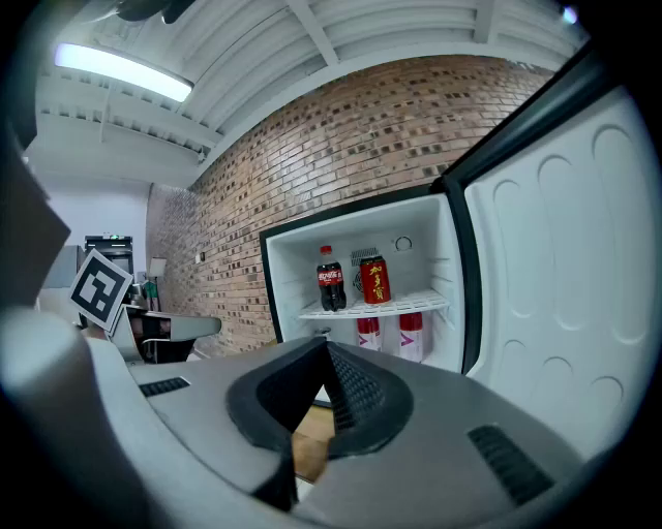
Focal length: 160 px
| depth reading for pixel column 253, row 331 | 44.3 inches |
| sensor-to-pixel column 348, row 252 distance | 19.8 inches |
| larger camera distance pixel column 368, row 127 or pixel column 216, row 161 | pixel column 216, row 161 |
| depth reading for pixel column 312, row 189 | 34.3 inches |
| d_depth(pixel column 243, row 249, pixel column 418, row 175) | 18.5 inches |
